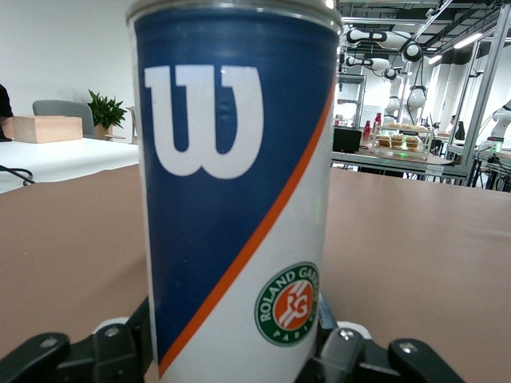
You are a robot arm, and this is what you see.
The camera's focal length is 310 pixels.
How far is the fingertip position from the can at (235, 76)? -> 12.9 centimeters
